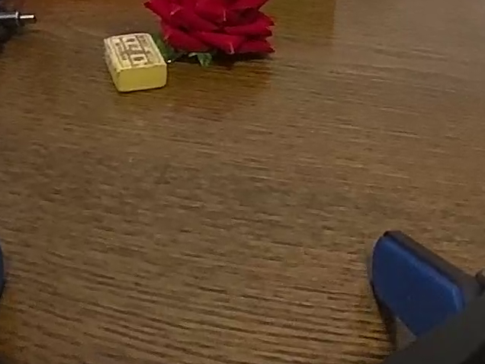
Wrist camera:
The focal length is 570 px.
A horizontal scan of the image sees the red rose at (211, 12) before the small yellow block at (135, 60). At which edge, right or left, does the scan finish? Return JSON.
=> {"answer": "left"}
Where would you grab the small yellow block at (135, 60), its right or left side, to pull it in toward the middle of the image? Return JSON.
=> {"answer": "right"}
